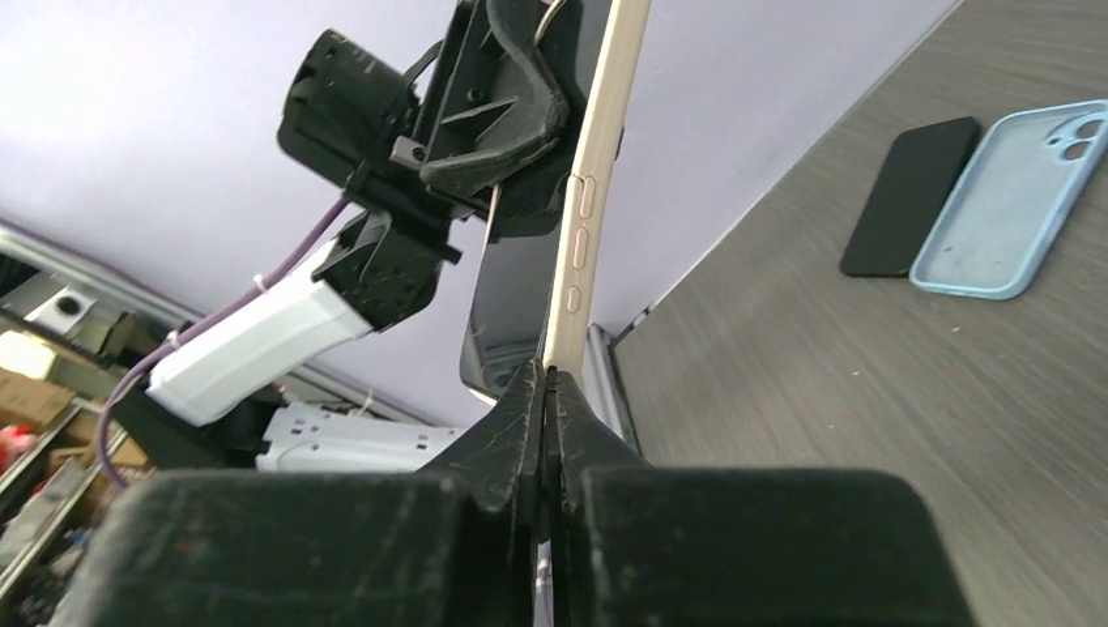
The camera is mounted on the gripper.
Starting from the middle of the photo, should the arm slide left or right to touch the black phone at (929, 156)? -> right
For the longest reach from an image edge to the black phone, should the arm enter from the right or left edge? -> left
